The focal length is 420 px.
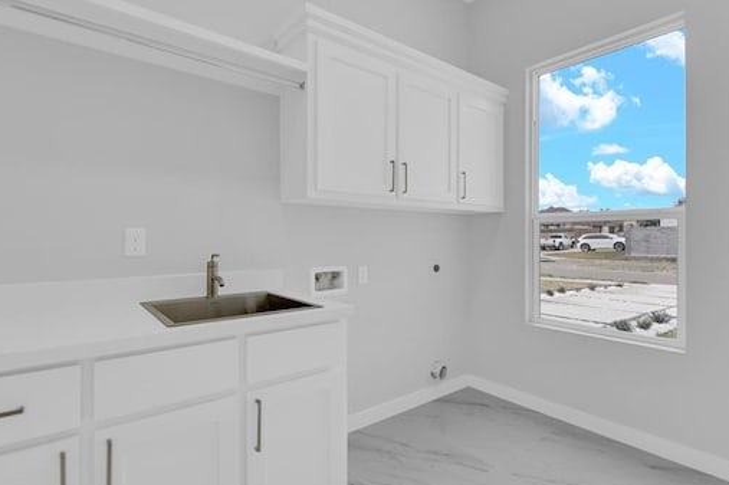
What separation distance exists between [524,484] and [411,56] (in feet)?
7.54

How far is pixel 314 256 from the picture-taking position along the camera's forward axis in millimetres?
2359

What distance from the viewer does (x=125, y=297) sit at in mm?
1712

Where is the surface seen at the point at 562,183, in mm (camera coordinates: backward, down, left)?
(-2855, -409, -1360)

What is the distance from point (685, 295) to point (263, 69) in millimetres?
2462

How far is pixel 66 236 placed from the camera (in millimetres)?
1615

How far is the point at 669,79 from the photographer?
2338 mm

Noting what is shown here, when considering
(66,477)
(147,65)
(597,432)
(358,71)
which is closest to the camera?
(66,477)

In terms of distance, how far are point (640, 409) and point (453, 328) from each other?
48.5 inches

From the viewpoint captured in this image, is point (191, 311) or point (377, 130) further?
point (377, 130)

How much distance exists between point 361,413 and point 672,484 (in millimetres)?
1611

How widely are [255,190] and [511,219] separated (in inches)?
73.9

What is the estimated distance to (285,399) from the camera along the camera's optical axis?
5.06ft

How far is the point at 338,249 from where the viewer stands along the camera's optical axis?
2475 mm

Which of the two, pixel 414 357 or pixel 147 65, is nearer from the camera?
pixel 147 65

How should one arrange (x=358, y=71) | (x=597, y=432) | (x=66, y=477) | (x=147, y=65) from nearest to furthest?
(x=66, y=477) < (x=147, y=65) < (x=358, y=71) < (x=597, y=432)

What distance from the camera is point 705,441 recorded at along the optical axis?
7.26 feet

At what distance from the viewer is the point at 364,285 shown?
2.62 metres

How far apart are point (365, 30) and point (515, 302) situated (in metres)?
2.09

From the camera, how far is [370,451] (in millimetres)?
2359

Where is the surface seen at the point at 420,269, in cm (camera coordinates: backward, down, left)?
(-296, 19, -39)

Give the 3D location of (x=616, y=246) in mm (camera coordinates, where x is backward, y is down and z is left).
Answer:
(-2606, 22, -1562)

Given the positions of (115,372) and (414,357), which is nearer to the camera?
(115,372)
